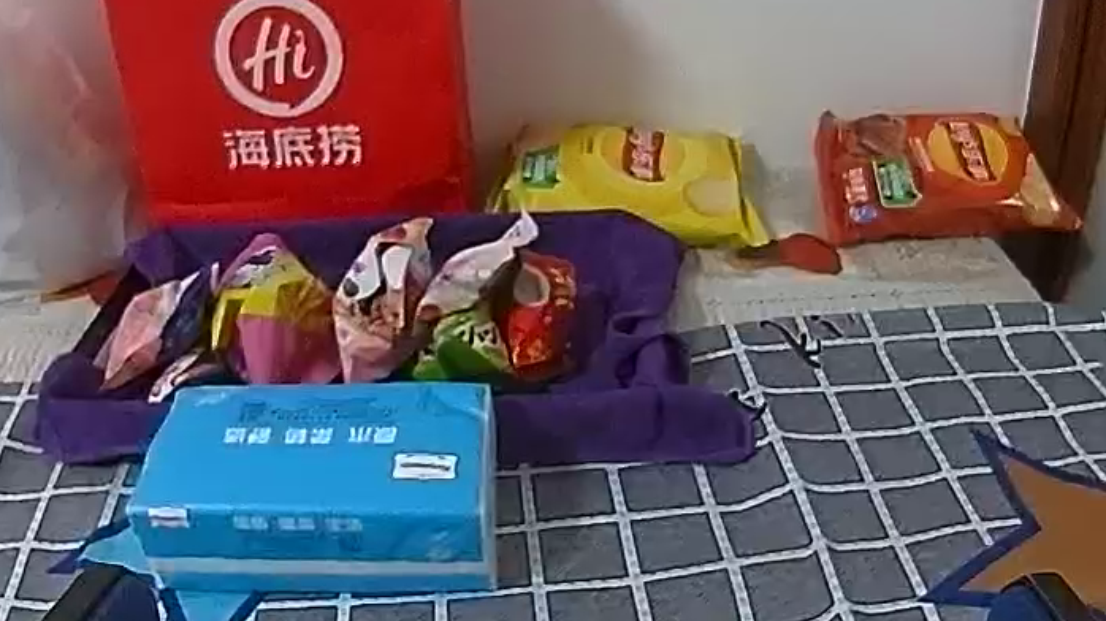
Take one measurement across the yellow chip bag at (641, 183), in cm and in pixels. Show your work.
Physical span ≈ 16.6 cm
Endpoints: (507, 172), (745, 193)
Span in pixels = sqrt((745 - 507)^2 + (193 - 172)^2) = 239 px
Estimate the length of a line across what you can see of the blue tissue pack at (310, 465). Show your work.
Physical span ≈ 9.2 cm
Endpoints: (309, 387), (314, 592)
Span in pixels = sqrt((314 - 309)^2 + (592 - 387)^2) = 205 px
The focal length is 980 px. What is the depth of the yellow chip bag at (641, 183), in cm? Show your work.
Depth = focal length * physical span / span in pixels = 980 * 16.6 / 239 = 68.1 cm
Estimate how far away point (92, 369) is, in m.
0.507
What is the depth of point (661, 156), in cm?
69.5
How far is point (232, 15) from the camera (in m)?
0.568
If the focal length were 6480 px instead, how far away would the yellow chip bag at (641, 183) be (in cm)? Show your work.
Depth = focal length * physical span / span in pixels = 6480 * 16.6 / 239 = 450.1 cm
